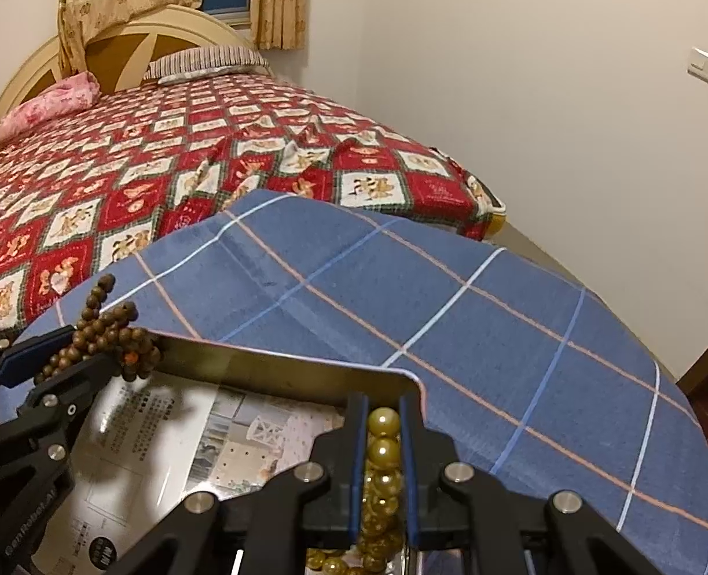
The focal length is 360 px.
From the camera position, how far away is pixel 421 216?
42.9cm

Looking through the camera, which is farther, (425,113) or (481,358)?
(425,113)

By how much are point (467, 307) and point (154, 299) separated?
24.4 centimetres

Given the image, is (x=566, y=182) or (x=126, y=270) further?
(x=566, y=182)

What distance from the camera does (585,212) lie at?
1.068 metres

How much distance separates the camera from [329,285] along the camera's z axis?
0.889ft

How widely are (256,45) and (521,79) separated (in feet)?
4.927

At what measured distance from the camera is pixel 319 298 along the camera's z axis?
0.862 ft

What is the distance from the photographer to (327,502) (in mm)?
65

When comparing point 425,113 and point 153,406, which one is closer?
point 153,406

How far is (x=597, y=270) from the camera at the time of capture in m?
1.081

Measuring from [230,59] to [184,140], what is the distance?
127.5cm

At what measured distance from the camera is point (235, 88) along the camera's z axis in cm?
110.0

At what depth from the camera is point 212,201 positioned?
365mm

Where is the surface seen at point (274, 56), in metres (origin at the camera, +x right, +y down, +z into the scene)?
(-0.525, -1.464, 1.862)

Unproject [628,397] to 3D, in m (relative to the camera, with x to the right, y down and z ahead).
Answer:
(0.203, 0.078, 0.195)

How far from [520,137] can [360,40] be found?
146.0cm

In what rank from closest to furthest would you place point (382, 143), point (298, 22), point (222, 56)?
point (382, 143)
point (222, 56)
point (298, 22)

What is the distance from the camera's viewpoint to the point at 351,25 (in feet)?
6.228

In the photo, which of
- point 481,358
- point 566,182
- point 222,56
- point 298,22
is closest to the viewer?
point 481,358

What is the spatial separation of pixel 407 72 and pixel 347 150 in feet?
5.316

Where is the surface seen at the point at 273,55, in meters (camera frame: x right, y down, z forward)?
(-0.528, -1.468, 1.853)

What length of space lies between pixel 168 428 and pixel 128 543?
74 millimetres
